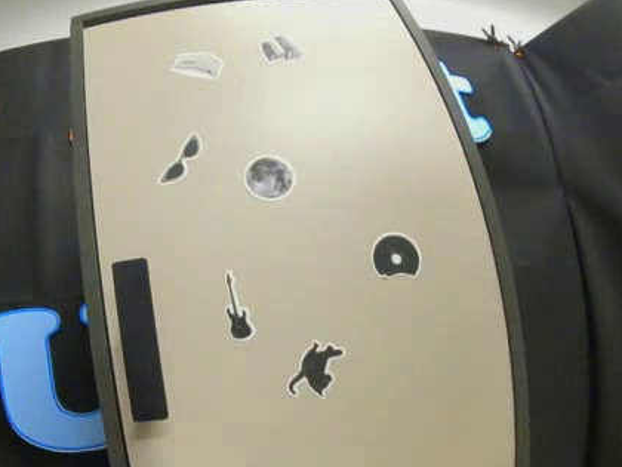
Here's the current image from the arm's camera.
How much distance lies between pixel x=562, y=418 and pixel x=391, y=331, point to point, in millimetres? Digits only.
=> 918
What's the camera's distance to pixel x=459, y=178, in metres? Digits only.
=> 0.45
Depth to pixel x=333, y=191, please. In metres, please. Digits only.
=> 0.44
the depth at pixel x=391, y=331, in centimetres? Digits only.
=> 41
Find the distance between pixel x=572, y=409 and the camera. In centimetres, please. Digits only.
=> 102
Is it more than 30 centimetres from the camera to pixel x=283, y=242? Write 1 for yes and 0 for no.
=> 1
